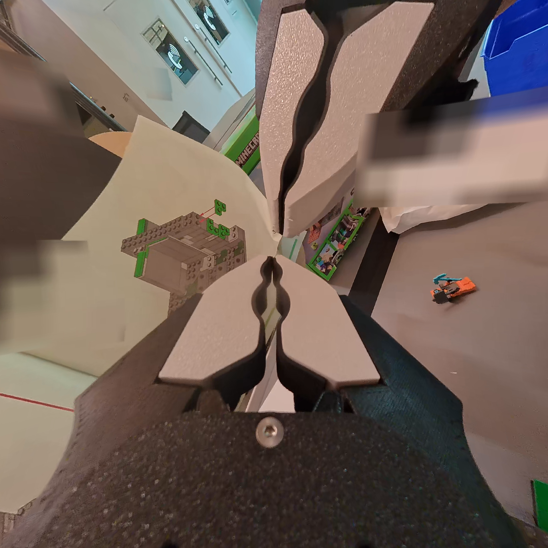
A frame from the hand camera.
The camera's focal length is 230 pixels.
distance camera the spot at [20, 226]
Around 0.162 m
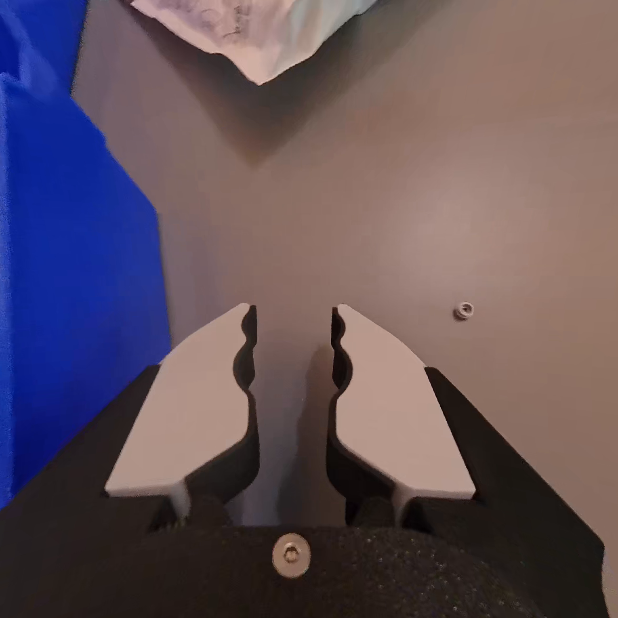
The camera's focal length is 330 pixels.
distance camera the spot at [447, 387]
Around 0.087 m
